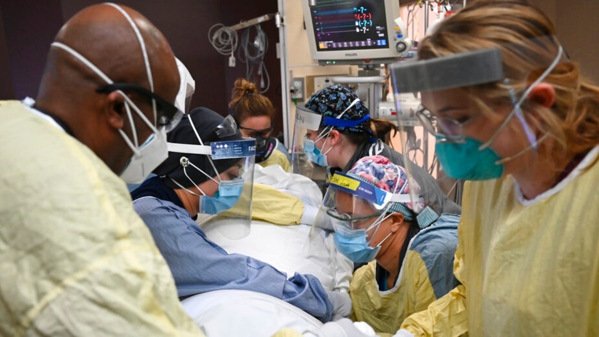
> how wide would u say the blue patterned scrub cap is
0.20 meters
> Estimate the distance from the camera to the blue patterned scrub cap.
2.34 meters
